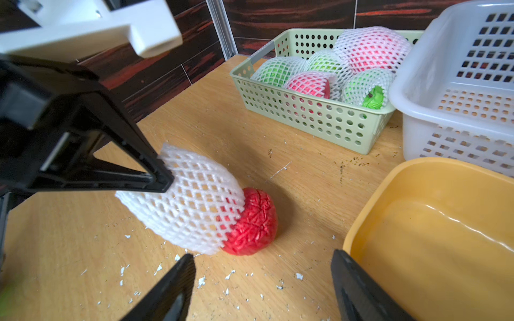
Is the green basket at pixel (348, 125) sitting left or right of the yellow tub at pixel (429, 240) in the photo?
(1) right
(2) left
=> (2)
If the robot picked up the green basket at pixel (348, 125), which horizontal direction would it need to carry it to reach the white basket at pixel (452, 91)?
(1) right
(2) left
=> (1)
Picture-wise, does getting the white basket at pixel (452, 91) to the yellow tub at pixel (429, 240) require moving it down or up?
(1) up
(2) down
=> (2)
With the white basket at pixel (452, 91) as the destination, does the yellow tub at pixel (429, 240) travel closer to the camera or farther from the camera?
(1) closer
(2) farther
=> (2)
